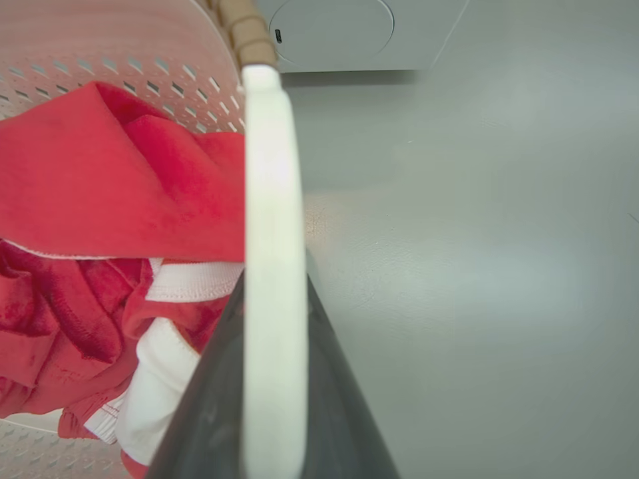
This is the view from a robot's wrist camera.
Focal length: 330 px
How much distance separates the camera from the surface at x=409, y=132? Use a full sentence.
The camera sees the surface at x=409, y=132 at a depth of 23.6 cm.
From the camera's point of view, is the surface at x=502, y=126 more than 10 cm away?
yep
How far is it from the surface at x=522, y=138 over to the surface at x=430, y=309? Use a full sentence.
The real-world distance between the surface at x=522, y=138 and the surface at x=430, y=309 is approximately 12.4 cm.
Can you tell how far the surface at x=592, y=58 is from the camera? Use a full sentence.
From the look of it, the surface at x=592, y=58 is 22.2 cm from the camera.
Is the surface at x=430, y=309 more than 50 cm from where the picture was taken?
nope
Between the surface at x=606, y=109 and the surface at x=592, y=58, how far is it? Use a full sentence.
The Euclidean distance from the surface at x=592, y=58 to the surface at x=606, y=109 measures 3.3 cm.
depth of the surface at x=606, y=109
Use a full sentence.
Relative to the camera, the surface at x=606, y=109 sits at a depth of 21.9 cm.
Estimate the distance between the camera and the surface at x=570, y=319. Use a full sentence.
Along the camera's viewing axis, the surface at x=570, y=319 is 21.8 cm out.
